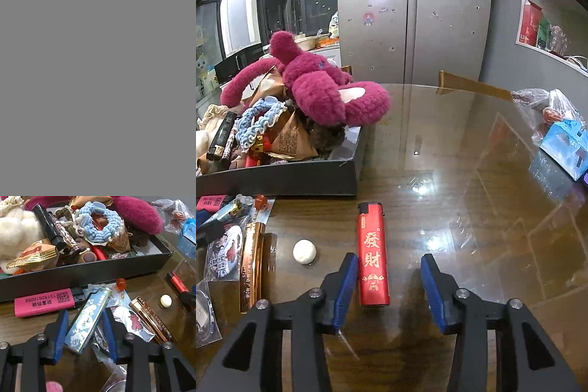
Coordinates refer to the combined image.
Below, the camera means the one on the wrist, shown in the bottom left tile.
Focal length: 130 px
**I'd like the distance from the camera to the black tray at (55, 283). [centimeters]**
13.2 cm.

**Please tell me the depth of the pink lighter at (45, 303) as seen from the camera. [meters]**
0.129 m.

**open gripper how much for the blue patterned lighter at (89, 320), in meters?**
0.019 m.

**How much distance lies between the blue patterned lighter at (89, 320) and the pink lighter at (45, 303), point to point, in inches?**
1.9 in.

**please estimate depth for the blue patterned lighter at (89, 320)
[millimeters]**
118 mm.

